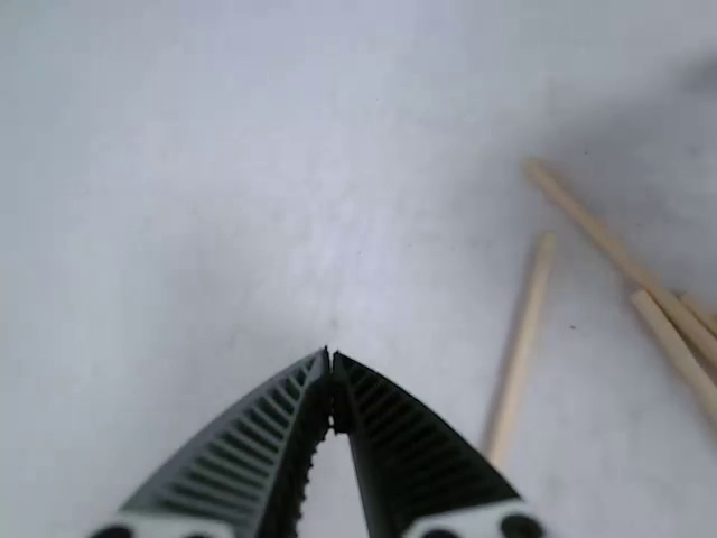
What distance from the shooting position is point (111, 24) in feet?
0.82

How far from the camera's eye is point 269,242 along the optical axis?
189mm

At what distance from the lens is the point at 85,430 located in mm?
180

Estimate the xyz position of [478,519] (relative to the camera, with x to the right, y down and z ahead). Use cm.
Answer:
(2.0, 3.8, 7.6)

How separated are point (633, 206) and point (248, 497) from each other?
0.482 feet

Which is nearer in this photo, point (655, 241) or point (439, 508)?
point (439, 508)

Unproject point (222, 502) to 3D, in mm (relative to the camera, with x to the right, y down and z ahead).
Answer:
(-20, 38, 80)

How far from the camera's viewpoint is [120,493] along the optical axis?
16.9 centimetres

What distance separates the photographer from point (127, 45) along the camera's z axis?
242mm

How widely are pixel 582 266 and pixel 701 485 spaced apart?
6.7 cm

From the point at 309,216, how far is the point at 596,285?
9.9 cm

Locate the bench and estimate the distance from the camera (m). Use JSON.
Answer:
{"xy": [225, 168], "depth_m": 0.205}

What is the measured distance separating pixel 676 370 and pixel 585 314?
0.03 m

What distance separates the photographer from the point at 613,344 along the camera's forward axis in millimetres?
151

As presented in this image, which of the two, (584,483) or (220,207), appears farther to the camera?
(220,207)

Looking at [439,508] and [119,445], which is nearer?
[439,508]

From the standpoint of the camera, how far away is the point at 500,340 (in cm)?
15.8

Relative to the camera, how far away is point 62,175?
22.3 centimetres
